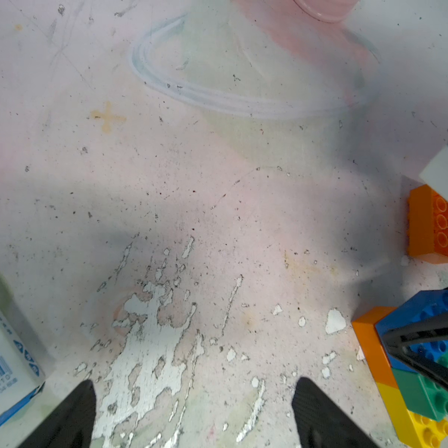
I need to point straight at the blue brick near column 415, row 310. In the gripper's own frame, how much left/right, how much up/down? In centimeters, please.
It's 16 cm right and 4 cm down in the gripper's frame.

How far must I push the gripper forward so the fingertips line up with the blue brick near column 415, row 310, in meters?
Something like 0.08 m.

